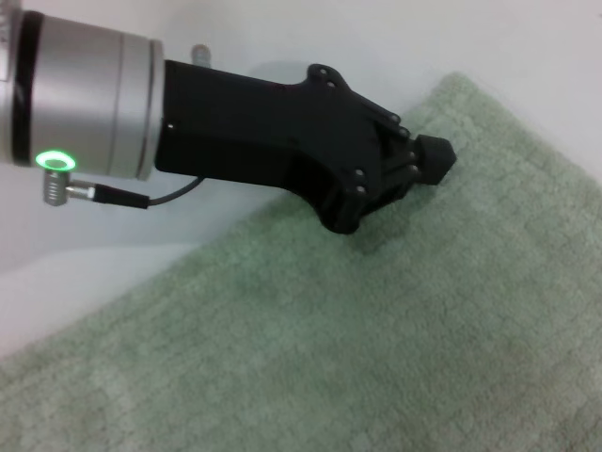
I'd like the distance from the camera to point x=242, y=154. Report lengths in centimeters. Use a full sentence.
=> Point x=242, y=154 has a depth from the camera of 23.5cm.
Distance between point x=242, y=154 and point x=159, y=129 please
Report lengths in centimeters. Use a full sentence.
=> The distance of point x=242, y=154 from point x=159, y=129 is about 3.5cm.
What's nearer the camera in this picture, point x=23, y=138 or point x=345, y=315? Use a full sentence.
=> Between point x=23, y=138 and point x=345, y=315, the one that comes first in depth is point x=23, y=138.
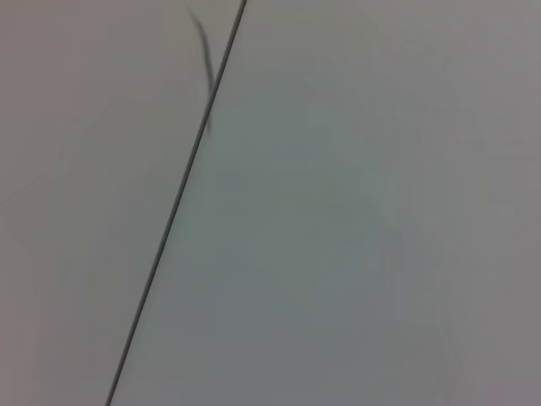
I'd like the distance from the camera to point x=87, y=190. Report lengths in centimeters. Use a full sentence.
=> Point x=87, y=190 has a depth from the camera of 36.4cm.
Distance between point x=28, y=381 and point x=87, y=190 please
Report lengths in centimeters. Use a full sentence.
=> The distance of point x=28, y=381 from point x=87, y=190 is about 13.5cm.
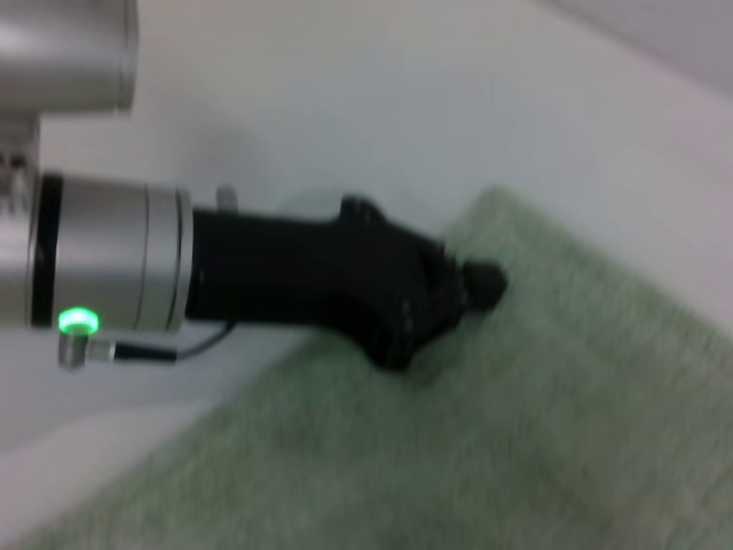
I'd like the distance from the camera to point x=277, y=226. Report lengths in centimeters. Use a full sentence.
=> Point x=277, y=226 has a depth from the camera of 27.3cm.
Distance between point x=277, y=226 and point x=47, y=358 please
Report lengths in centimeters. Use a full sentence.
=> The distance of point x=277, y=226 from point x=47, y=358 is about 14.7cm.
